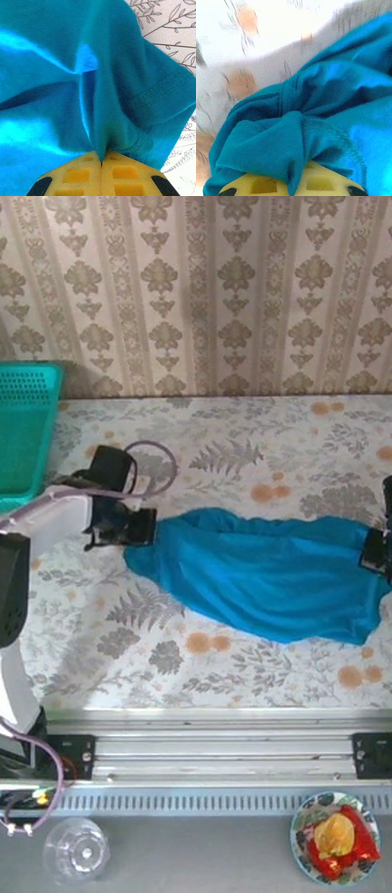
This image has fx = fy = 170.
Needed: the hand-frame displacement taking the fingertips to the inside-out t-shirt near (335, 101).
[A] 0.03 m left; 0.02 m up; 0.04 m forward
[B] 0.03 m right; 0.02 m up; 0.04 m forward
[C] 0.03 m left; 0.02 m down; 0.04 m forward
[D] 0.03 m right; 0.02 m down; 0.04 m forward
[B] 0.03 m right; 0.02 m up; 0.04 m forward
